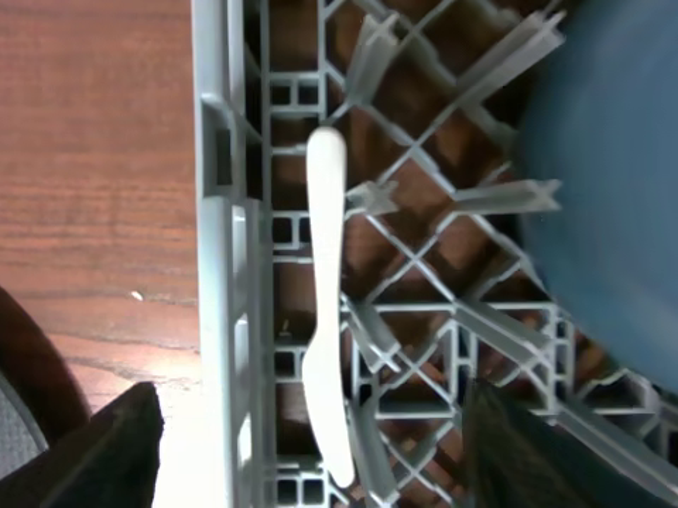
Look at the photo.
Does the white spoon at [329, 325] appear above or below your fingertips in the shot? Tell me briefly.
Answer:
The white spoon at [329, 325] appears above the fingertips in the shot.
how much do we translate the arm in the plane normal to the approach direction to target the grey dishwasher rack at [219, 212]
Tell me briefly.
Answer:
Just 2.9 centimeters to the left and 2.3 centimeters up.
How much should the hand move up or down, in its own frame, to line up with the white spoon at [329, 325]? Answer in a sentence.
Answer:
In the gripper's frame, the vertical correction needed to align with the white spoon at [329, 325] is 5.1 centimeters down.
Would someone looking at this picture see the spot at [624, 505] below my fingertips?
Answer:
Yes.
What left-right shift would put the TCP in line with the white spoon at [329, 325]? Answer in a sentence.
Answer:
My estimate is 0.8 centimeters to the right.
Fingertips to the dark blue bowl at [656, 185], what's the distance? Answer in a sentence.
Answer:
It's 13.2 centimeters.
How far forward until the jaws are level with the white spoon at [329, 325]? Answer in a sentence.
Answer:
I'd say 11.2 centimeters.
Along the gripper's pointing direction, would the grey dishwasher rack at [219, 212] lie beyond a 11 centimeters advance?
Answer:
No
